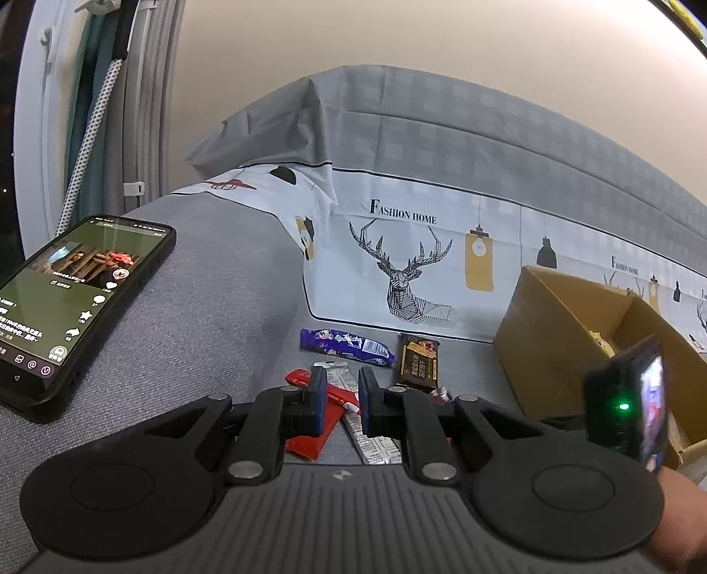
Q: How much more remote from the camera is pixel (488, 48) than pixel (525, 315)?
(A) 104.6 centimetres
(B) 48.0 centimetres
(C) 22.0 centimetres
A: (C)
Q: How much more remote from the camera is pixel (103, 171) than pixel (135, 292)?
(A) 18.0 centimetres
(B) 37.5 centimetres
(C) 54.1 centimetres
(D) 26.0 centimetres
A: (B)
Q: How much more remote from the camera is pixel (279, 408) than pixel (272, 502)?
(A) 1.9 centimetres
(B) 3.7 centimetres
(C) 2.7 centimetres
(D) 1.3 centimetres
A: (B)
Q: Give me the range from the camera to pixel (241, 250).
(A) 25.8 centimetres
(B) 12.6 centimetres
A: (A)
Q: How much is the distance from pixel (135, 292) to pixel (103, 171)?
(A) 61.8 centimetres
(B) 32.3 centimetres
A: (A)
